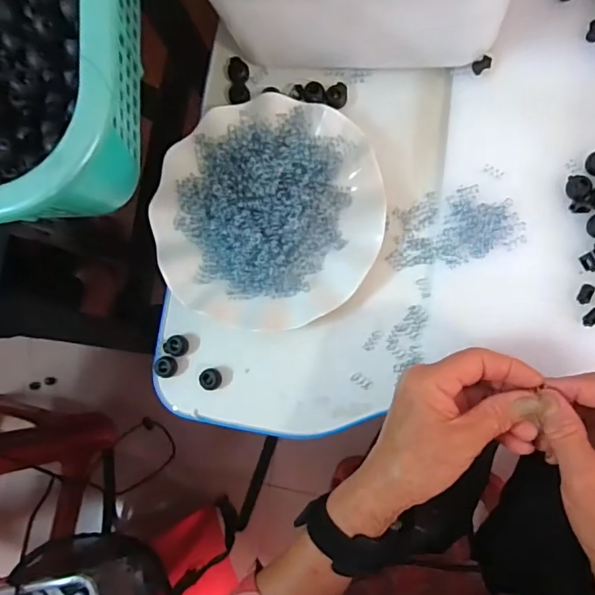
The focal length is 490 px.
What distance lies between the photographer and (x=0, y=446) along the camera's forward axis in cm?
85.7

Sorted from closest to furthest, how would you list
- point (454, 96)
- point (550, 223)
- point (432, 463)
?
point (432, 463), point (550, 223), point (454, 96)

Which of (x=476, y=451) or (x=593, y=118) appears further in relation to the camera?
(x=593, y=118)

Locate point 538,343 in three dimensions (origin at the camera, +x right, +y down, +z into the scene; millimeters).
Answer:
(184, 35, 361)

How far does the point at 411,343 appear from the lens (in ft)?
1.270

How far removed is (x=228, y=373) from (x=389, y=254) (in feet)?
0.541

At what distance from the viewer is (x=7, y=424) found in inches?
49.10

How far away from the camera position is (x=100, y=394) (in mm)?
1274

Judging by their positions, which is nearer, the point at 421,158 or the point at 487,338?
the point at 487,338

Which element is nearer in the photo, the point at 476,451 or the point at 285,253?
the point at 476,451

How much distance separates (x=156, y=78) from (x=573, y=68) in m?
0.430

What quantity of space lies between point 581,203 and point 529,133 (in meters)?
0.069

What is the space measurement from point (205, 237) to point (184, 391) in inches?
5.07

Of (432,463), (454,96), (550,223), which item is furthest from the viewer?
(454,96)

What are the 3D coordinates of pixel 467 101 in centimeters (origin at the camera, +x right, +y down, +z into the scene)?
(13.7, -15.3, 40.4)

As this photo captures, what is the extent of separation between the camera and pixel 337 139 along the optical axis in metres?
0.411

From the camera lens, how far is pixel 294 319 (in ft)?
1.276

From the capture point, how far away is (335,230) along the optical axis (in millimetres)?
409

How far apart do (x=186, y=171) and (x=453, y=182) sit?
215 millimetres

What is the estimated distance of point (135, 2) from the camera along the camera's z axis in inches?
13.32

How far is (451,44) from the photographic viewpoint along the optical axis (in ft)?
1.296

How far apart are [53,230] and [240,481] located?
2.451ft

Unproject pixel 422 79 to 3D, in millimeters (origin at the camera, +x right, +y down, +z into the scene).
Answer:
(105, -177, 425)
